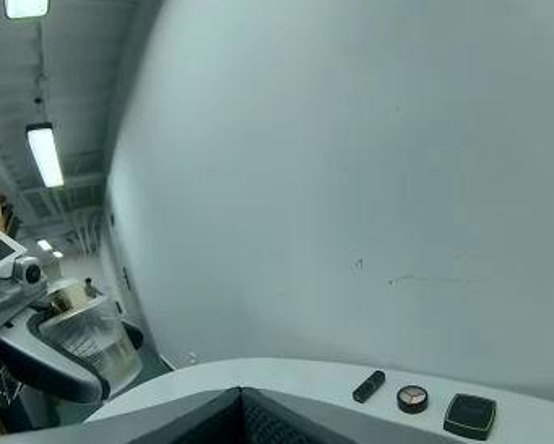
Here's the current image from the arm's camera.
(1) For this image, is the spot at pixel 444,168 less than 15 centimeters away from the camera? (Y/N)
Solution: N.
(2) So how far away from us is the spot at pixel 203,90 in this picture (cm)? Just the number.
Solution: 74.3
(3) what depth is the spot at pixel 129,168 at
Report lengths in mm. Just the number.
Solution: 1623
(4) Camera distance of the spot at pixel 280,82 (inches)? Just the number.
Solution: 20.6
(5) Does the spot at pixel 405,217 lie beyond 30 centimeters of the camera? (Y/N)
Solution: Y.
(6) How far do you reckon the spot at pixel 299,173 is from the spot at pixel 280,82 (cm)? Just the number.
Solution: 20.6
